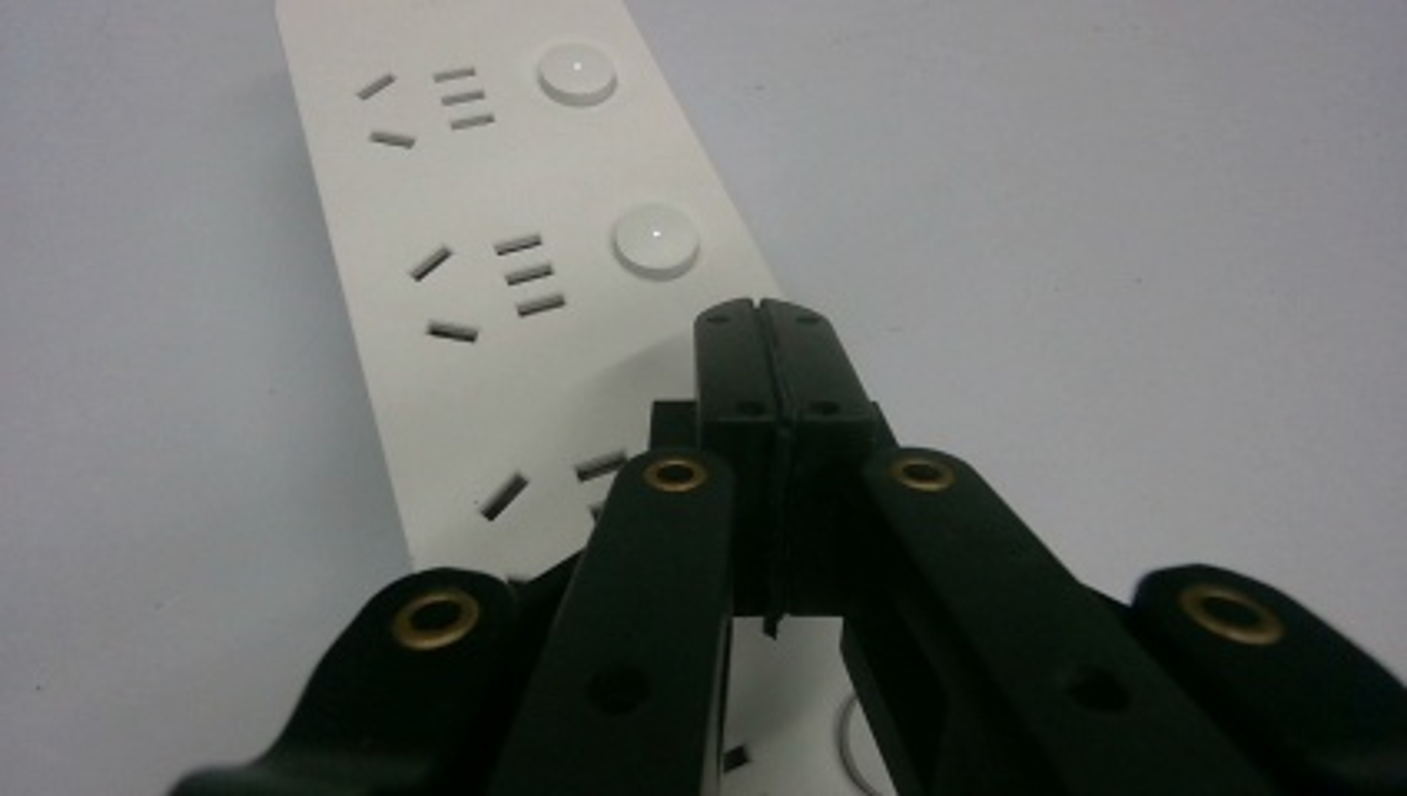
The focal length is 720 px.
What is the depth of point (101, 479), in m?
0.124
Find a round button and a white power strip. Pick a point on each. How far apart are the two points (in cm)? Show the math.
Round button: pixel (655, 240), depth: about 12.1 cm
White power strip: pixel (482, 250), depth: about 11.7 cm
Gap across the image: about 2.8 cm
Depth gap = 12.1 - 11.7 = 0.4 cm
Straight-line distance = sqrt(gap across the image^2 + depth gap^2) = sqrt(2.8^2 + 0.4^2) = 2.8 cm
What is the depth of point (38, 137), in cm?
15.5
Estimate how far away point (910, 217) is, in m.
0.178
